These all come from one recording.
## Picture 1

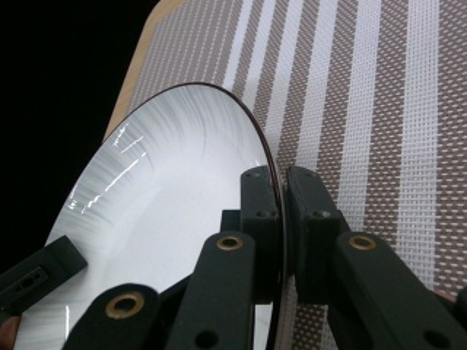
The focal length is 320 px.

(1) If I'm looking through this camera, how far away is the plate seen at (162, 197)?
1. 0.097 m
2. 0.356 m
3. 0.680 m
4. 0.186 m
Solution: 4.
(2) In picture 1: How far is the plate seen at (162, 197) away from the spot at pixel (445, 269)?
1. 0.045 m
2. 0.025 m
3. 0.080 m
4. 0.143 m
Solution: 4.
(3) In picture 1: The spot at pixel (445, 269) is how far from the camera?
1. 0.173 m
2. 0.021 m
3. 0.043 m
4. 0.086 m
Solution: 4.
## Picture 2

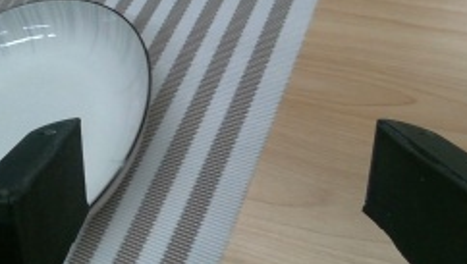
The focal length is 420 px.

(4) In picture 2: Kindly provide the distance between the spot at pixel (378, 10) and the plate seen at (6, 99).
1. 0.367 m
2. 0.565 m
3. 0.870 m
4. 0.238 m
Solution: 4.
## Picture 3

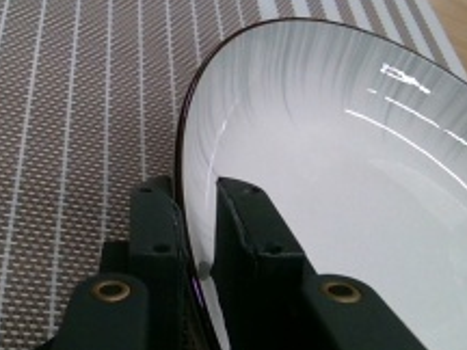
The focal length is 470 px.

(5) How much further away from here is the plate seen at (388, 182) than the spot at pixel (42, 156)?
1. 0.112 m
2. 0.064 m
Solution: 2.
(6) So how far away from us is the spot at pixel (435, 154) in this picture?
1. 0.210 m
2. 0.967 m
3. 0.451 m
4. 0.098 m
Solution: 1.
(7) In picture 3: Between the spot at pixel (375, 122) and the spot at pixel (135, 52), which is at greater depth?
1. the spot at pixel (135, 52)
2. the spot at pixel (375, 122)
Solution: 2.
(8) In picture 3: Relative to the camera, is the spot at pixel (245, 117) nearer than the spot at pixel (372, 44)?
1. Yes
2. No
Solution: 1.
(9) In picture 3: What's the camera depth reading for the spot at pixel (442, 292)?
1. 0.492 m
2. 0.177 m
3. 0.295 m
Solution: 2.
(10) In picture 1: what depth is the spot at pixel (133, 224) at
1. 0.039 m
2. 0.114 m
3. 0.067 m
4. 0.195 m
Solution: 4.
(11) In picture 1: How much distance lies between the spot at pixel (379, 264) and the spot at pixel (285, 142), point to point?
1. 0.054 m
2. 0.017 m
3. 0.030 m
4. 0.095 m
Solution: 4.
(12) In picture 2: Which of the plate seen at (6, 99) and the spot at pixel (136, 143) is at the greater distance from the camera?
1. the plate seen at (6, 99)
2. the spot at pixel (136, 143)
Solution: 1.
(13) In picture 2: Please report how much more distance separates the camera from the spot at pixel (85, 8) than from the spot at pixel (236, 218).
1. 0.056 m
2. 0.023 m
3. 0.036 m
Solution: 1.
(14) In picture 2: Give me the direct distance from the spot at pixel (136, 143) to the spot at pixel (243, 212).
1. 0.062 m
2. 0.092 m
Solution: 1.
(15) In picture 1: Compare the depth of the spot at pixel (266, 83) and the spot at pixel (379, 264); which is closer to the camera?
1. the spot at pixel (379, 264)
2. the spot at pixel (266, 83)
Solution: 1.
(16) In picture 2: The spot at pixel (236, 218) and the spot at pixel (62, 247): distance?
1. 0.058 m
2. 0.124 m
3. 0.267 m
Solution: 2.
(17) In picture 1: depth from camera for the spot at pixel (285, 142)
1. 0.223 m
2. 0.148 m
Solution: 2.
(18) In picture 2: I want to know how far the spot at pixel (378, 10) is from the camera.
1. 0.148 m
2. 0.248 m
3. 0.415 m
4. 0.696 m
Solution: 2.
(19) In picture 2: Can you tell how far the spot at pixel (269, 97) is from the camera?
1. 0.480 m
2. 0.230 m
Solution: 2.
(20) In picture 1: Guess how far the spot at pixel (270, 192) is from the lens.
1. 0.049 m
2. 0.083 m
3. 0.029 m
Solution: 2.
